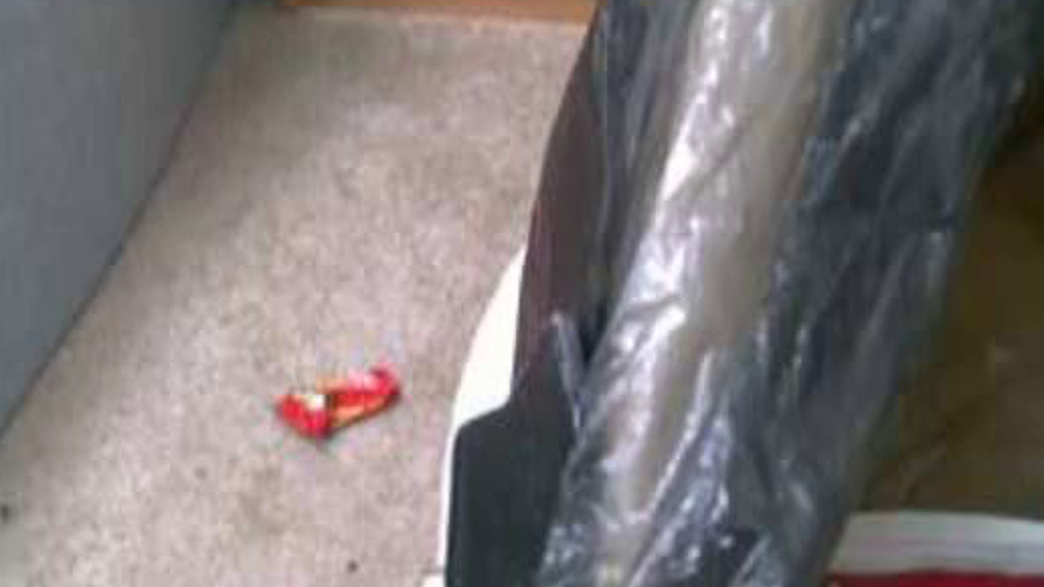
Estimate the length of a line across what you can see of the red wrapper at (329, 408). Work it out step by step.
Actual size ≈ 8.2 cm
Endpoints: (284, 423), (401, 386)
Apparent size = √((401 − 284)² + (423 − 386)²) = 123 px
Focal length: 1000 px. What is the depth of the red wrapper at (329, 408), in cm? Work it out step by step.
Distance = focal length × actual size ÷ apparent size = 1000 × 8.2 ÷ 123 = 66.7 cm
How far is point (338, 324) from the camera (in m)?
0.732
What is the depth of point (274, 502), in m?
0.643
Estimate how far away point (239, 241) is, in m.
0.798
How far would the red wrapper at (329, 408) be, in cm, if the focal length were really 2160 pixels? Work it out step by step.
Distance = focal length × actual size ÷ apparent size = 2160 × 8.2 ÷ 123 = 144.0 cm
